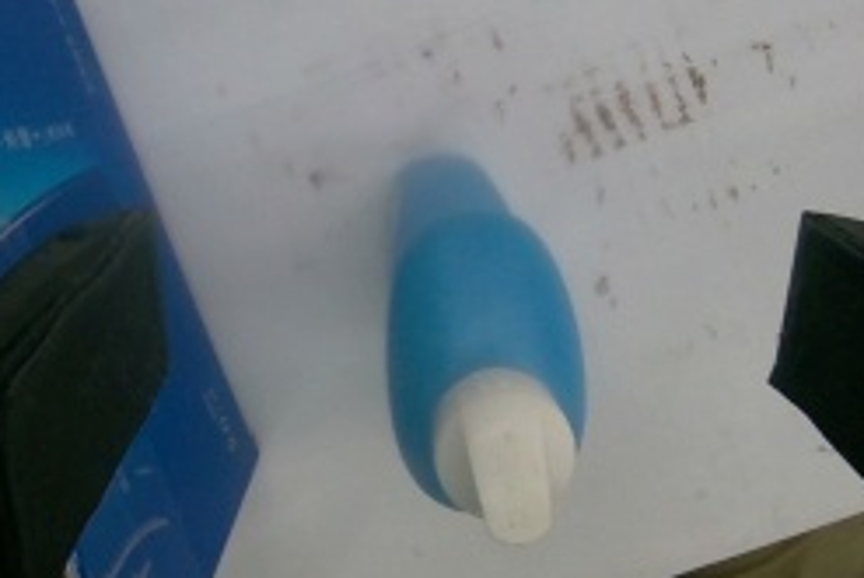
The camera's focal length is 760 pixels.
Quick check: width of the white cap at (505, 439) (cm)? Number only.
3.1

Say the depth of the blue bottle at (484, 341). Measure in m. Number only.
0.193

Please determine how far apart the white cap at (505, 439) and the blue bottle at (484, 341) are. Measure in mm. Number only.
30

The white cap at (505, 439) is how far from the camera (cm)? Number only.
16.8

